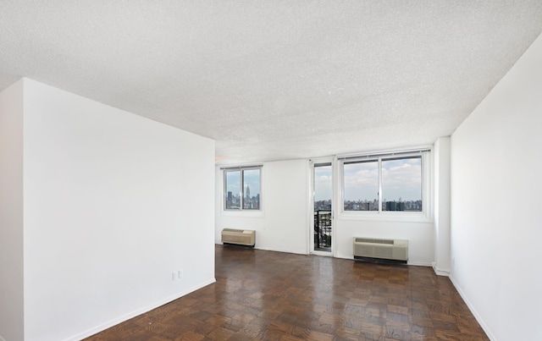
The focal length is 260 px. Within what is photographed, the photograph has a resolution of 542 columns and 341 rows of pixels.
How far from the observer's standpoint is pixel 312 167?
21.1 ft

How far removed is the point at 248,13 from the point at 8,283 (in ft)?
9.74

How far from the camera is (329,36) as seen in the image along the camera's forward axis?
154 cm

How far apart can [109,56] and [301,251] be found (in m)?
5.62

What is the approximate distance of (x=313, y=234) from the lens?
638cm

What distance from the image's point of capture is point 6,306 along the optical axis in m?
2.27

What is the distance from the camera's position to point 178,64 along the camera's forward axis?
6.21 feet

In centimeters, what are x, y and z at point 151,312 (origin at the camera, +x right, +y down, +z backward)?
(-141, 167, -305)

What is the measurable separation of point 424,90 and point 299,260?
432 cm

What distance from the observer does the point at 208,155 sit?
13.9 ft

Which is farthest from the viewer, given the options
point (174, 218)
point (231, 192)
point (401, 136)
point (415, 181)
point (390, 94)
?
point (231, 192)

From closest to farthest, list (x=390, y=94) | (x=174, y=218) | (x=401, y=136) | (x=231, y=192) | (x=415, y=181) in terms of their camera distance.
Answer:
(x=390, y=94) → (x=174, y=218) → (x=401, y=136) → (x=415, y=181) → (x=231, y=192)

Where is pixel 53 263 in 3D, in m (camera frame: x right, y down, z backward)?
(-1.92, 0.82, -2.29)

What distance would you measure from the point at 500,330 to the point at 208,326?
8.82 feet

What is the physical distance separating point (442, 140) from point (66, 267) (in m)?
5.31

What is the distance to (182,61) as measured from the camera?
1843 millimetres

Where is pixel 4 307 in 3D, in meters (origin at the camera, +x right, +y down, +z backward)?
(-2.34, 1.21, -2.29)

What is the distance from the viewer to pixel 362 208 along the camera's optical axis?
19.0ft

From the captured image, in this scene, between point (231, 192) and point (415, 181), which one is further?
point (231, 192)

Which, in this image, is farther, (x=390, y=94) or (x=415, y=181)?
(x=415, y=181)

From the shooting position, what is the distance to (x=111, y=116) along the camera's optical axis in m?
2.82

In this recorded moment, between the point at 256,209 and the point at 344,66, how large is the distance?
18.5ft

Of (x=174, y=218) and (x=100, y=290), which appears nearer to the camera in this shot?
(x=100, y=290)
